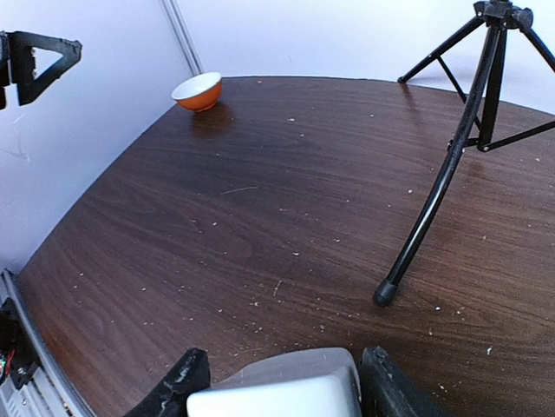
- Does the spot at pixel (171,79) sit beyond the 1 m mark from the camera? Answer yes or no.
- no
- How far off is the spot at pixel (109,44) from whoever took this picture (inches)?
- approximately 21.2 in
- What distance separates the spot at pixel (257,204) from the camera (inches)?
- approximately 15.1 in
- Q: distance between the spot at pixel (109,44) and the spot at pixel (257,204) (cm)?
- approximately 55.1 cm
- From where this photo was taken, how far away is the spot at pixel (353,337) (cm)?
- approximately 24.5 cm
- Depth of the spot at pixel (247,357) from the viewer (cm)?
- approximately 25.4 cm
